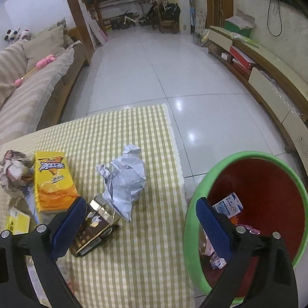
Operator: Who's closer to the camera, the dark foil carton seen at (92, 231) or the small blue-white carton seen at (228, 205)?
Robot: The dark foil carton is the nearer one.
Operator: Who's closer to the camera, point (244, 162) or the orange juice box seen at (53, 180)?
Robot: The orange juice box seen at (53, 180) is the nearer one.
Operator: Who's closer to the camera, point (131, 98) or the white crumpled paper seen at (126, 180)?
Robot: The white crumpled paper seen at (126, 180) is the nearer one.
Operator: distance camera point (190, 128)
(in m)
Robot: 0.823 meters.
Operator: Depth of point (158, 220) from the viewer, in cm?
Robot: It's about 18.3 centimeters away.
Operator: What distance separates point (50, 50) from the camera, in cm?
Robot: That's 84.9 centimeters.
